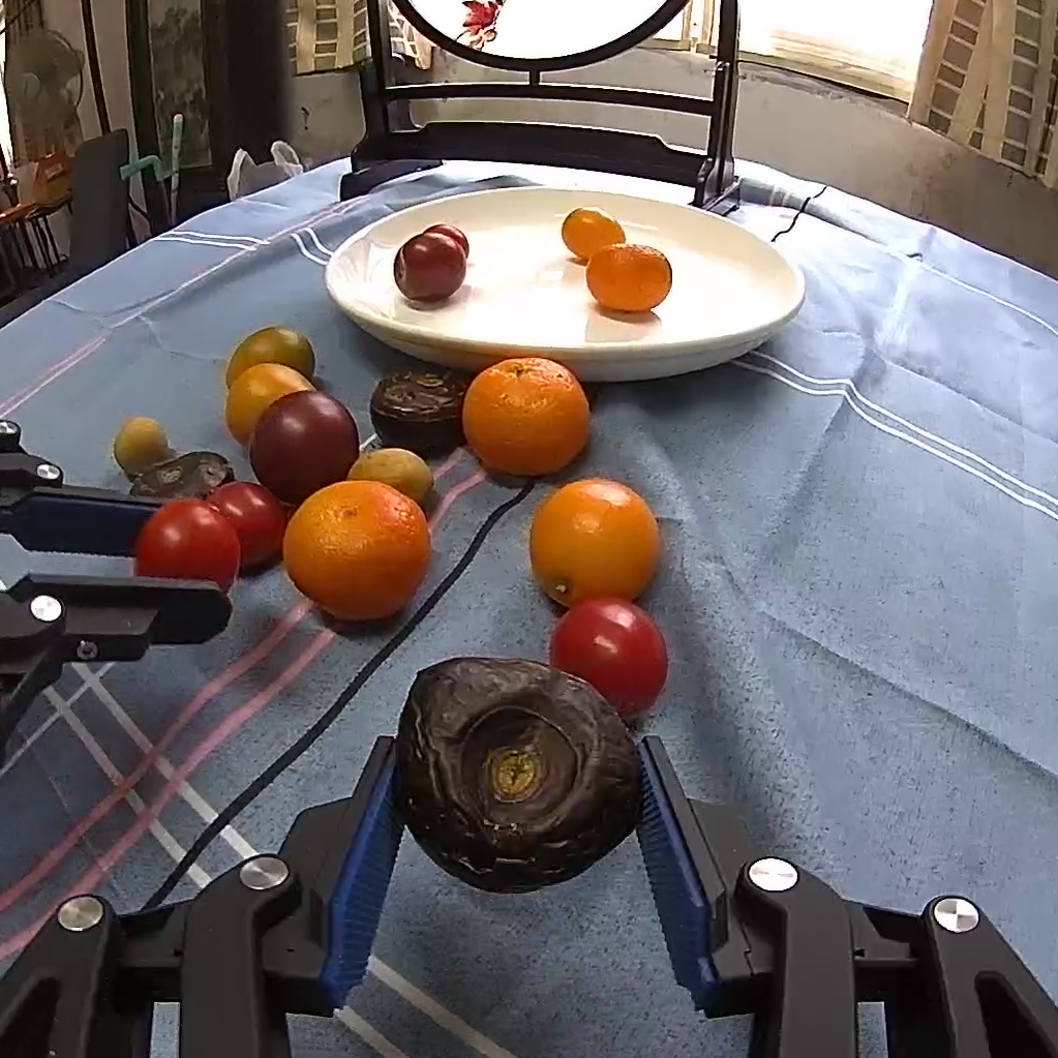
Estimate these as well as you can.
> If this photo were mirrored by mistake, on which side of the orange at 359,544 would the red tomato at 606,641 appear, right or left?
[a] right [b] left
[b] left
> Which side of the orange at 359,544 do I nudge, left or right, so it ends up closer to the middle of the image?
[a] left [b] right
[a] left
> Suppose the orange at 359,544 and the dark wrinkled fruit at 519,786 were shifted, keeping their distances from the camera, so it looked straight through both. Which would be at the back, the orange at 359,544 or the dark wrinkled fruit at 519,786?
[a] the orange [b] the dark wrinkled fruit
[a] the orange
